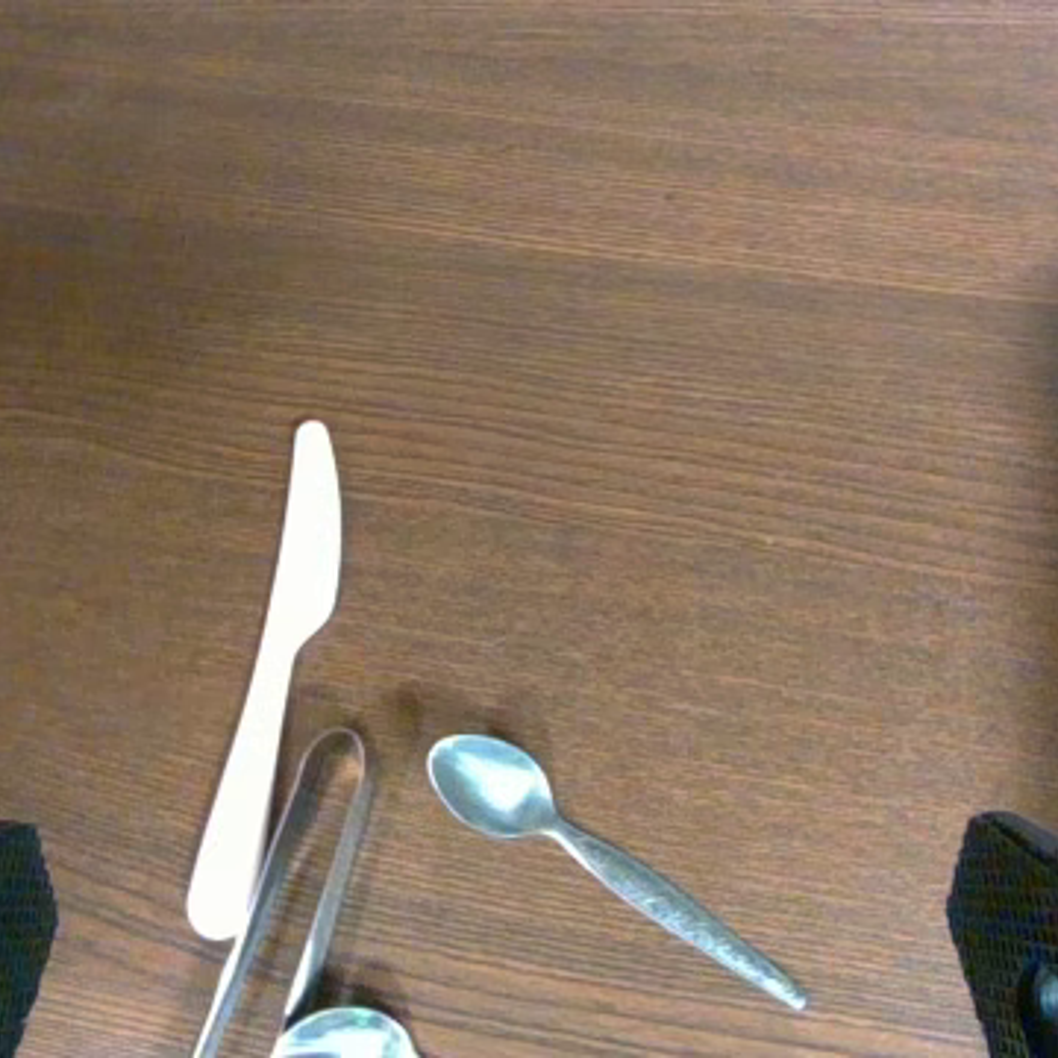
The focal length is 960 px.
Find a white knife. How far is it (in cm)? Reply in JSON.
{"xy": [301, 612], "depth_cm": 33.6}
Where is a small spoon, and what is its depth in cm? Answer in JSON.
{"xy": [489, 780], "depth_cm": 30.7}
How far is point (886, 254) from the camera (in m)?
0.349
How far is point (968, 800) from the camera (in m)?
0.293
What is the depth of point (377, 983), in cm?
29.9
